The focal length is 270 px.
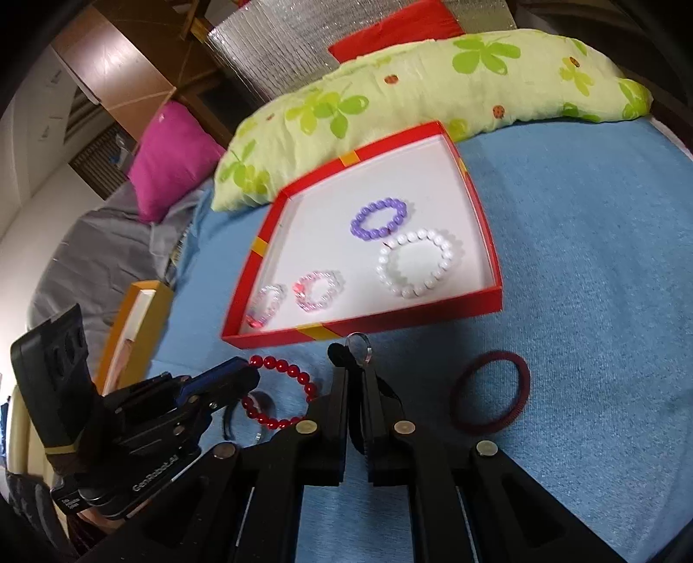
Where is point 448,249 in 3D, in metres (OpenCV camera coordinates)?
(0.076, -0.045, 0.197)

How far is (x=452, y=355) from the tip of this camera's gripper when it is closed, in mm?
74

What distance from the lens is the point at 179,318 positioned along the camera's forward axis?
44.2 cm

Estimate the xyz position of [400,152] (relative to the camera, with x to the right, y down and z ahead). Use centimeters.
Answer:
(6.7, -20.7, 31.3)

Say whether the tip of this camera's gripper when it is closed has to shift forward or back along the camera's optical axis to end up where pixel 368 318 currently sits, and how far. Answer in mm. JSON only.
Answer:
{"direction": "forward", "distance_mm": 54}

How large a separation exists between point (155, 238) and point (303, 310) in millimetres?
681

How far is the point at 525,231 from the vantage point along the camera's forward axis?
0.579 feet

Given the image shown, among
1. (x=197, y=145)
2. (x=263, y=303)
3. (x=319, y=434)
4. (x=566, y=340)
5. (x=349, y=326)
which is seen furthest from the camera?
(x=197, y=145)

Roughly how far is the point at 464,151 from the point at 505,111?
8.8 centimetres

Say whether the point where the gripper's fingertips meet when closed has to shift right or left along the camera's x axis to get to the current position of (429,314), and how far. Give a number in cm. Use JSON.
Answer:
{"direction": "right", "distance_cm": 5.1}

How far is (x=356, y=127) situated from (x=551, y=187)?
269 millimetres

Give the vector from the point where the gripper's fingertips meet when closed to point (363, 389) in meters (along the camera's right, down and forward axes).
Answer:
(0.004, -0.003, -0.027)

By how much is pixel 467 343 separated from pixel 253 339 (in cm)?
19.2

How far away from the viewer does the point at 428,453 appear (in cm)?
6.4

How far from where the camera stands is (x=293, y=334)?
0.722 ft

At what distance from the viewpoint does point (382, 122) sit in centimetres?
29.9

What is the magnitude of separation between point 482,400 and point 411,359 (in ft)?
0.186

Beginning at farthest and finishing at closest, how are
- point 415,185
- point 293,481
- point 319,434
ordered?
1. point 415,185
2. point 319,434
3. point 293,481

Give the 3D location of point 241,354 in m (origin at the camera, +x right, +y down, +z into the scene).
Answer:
(-0.123, 0.055, 0.277)

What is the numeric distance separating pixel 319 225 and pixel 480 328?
0.754ft

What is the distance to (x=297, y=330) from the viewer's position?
0.698 feet

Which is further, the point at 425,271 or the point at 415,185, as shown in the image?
the point at 415,185

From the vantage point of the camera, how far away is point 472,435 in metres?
0.130

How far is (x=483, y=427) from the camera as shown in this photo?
0.128 metres

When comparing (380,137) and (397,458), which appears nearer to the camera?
(397,458)

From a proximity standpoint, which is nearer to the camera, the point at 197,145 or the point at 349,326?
the point at 349,326

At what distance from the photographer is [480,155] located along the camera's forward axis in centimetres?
24.6
